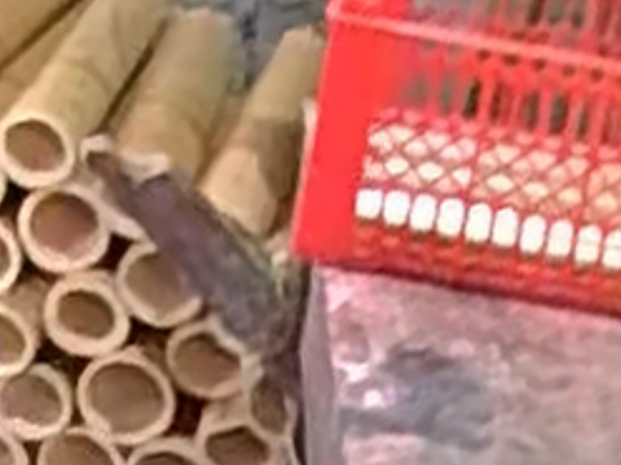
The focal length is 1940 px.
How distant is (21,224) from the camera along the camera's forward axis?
1491 millimetres

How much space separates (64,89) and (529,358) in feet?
2.367

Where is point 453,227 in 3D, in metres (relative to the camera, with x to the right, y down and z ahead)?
(0.078, -0.003, 1.060)

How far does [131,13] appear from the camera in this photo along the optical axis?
165.1cm

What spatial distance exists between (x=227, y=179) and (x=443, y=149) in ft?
1.469

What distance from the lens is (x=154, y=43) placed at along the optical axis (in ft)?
5.532

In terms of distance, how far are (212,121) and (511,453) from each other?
0.711 meters

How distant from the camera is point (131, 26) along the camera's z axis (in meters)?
1.670

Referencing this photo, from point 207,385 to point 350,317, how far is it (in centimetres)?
51.5

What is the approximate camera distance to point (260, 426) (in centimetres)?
147.9

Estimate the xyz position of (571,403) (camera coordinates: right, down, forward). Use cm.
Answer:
(12.6, 8.2, 93.9)

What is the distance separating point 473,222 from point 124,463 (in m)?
0.572

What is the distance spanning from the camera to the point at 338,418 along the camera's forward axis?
2.935 feet

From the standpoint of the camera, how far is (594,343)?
1007 mm

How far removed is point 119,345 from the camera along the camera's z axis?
1505mm

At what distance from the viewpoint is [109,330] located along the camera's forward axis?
1504mm

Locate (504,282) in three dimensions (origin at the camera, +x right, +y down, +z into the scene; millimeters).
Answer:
(104, 27, 1038)

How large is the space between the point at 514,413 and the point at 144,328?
0.607 meters
